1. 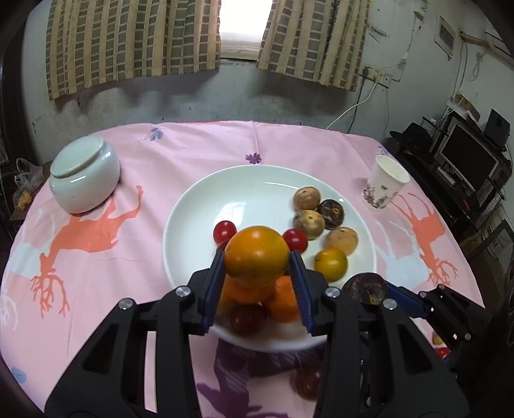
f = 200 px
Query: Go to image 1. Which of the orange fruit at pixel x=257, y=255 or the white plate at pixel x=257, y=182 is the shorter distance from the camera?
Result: The orange fruit
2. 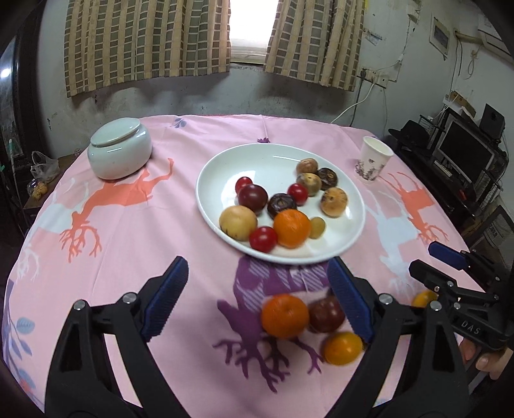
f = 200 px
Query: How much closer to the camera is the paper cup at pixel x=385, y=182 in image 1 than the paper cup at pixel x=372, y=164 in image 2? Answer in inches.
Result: 2.8 inches
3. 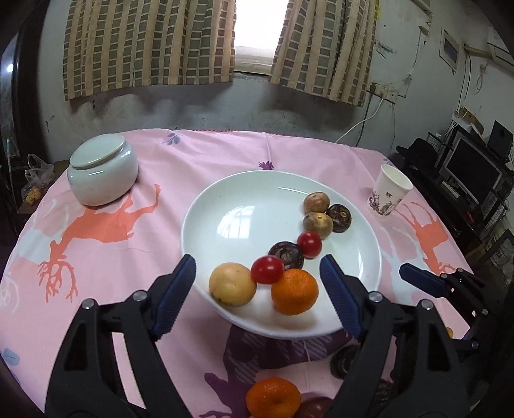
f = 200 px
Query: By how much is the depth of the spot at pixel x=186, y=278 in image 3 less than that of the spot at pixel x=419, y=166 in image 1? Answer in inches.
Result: 28.5 inches
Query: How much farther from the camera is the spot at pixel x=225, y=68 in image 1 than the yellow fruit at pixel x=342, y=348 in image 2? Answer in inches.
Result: 22.6 inches
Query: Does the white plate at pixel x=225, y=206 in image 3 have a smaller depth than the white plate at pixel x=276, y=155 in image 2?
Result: Yes
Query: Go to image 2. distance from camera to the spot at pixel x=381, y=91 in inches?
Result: 34.9 inches
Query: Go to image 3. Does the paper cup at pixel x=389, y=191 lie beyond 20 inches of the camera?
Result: No
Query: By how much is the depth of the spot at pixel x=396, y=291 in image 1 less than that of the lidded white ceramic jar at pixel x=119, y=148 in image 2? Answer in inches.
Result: 5.8 inches
